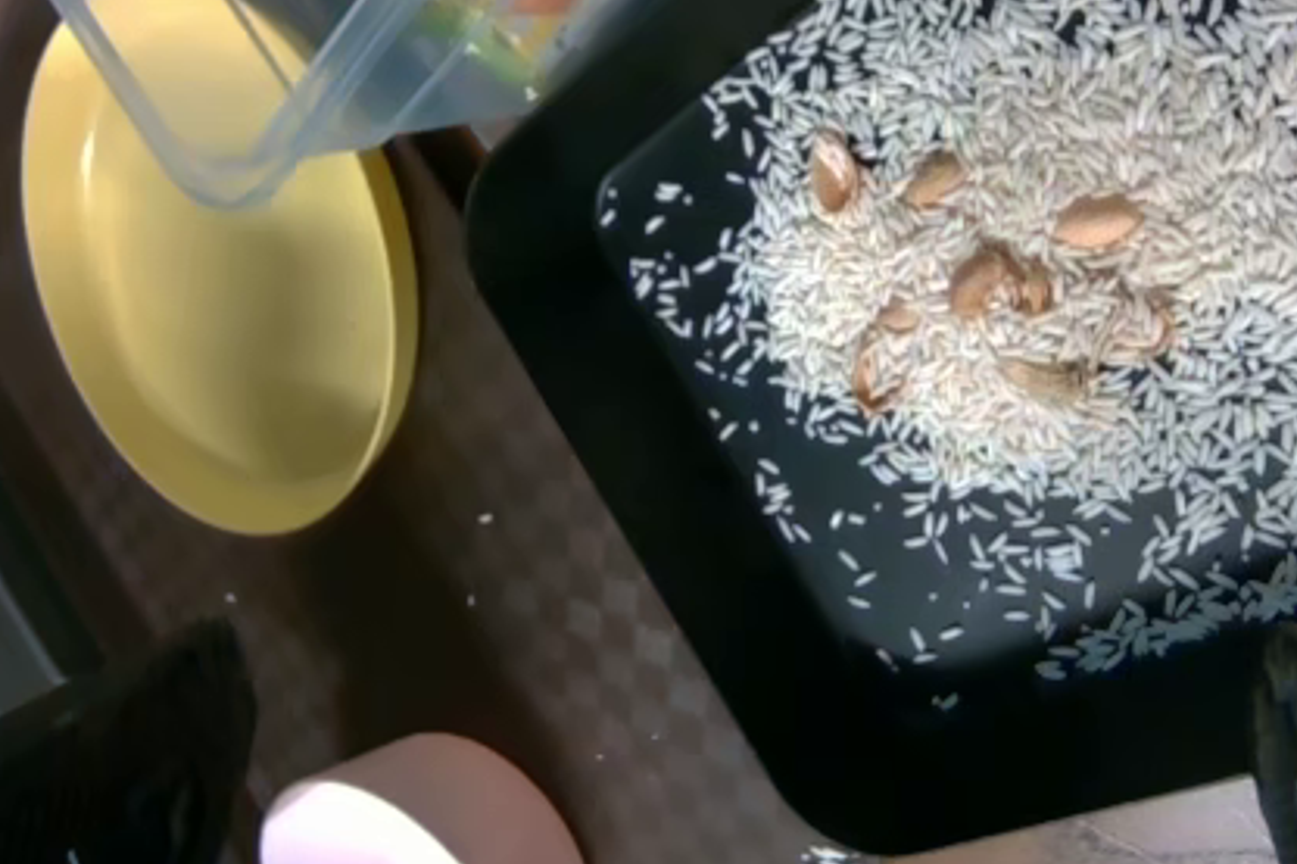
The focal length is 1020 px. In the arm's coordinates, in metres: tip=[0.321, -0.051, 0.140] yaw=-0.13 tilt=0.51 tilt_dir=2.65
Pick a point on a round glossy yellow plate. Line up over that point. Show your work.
Round glossy yellow plate: pixel (235, 313)
Where the gripper would land: (1048, 349)
Offset right in the picture ≈ -0.275 m
Offset up in the picture ≈ -0.024 m (as if seen from straight overhead; perspective puts the point's pixel above the landing spot)
Picture right, in the arm's axes = (cos(yaw), sin(yaw)) = (cos(-0.13), sin(-0.13)) = (0.992, -0.130)
Picture up, in the arm's axes = (-sin(yaw), cos(yaw)) = (0.130, 0.992)
Move = offset right × picture right + offset up × picture up = -0.275 × (0.992, -0.130) + (-0.024) × (0.130, 0.992) = (-0.276, 0.012) m
New position = tip + move = (0.321, -0.051) + (-0.276, 0.012) = (0.045, -0.039) m
Length of the move = √((-0.276)² + 0.012²) = 0.276 m
Already lined up (within 0.02 m)? 0.276 ≥ 0.02, so no
